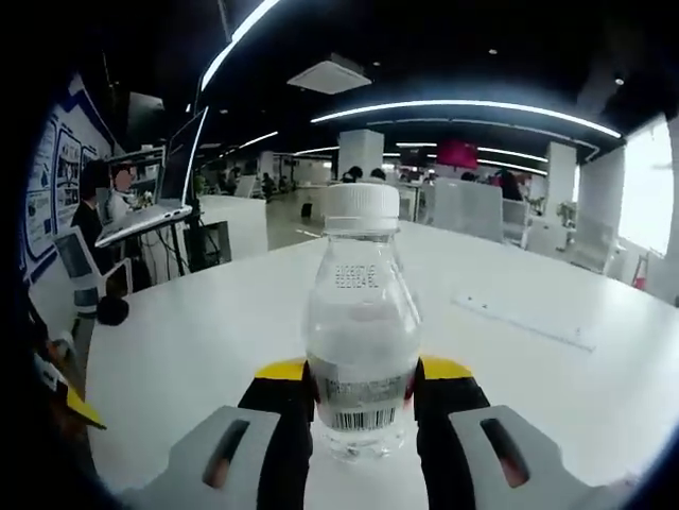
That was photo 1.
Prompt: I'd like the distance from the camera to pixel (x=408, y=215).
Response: 12.6 feet

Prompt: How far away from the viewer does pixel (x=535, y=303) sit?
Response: 1.2 feet

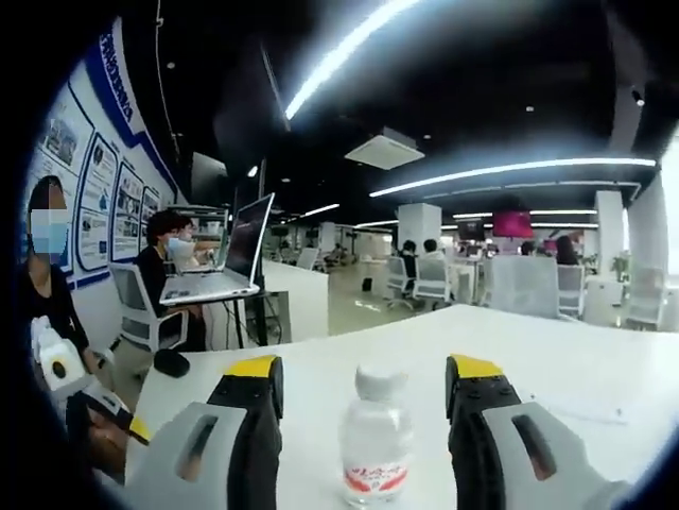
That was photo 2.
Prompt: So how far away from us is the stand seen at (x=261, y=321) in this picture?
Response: 2.3 feet

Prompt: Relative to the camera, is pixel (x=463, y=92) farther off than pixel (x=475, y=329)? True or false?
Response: True

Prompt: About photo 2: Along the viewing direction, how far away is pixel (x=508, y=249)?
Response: 9.3 feet

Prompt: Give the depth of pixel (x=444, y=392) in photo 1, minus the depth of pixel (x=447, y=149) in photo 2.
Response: -10.4 feet

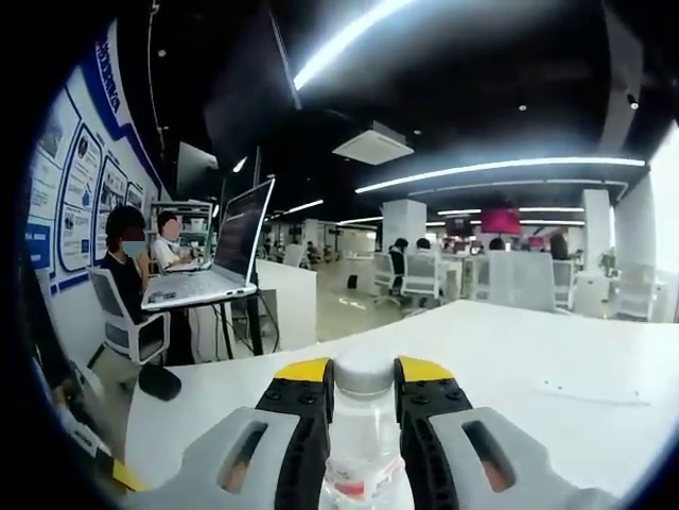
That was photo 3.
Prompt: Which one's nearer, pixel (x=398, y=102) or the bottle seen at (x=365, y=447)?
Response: The bottle seen at (x=365, y=447)

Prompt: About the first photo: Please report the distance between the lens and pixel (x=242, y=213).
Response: 5.5 feet

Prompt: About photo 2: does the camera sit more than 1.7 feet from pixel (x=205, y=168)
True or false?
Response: True

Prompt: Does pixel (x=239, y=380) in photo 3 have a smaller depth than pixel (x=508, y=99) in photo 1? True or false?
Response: True

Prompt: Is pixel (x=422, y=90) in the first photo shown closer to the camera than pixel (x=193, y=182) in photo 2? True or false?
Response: False

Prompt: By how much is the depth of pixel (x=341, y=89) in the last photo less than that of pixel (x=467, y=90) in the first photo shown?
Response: 1.6 feet

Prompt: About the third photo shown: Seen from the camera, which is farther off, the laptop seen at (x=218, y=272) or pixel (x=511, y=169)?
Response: Pixel (x=511, y=169)

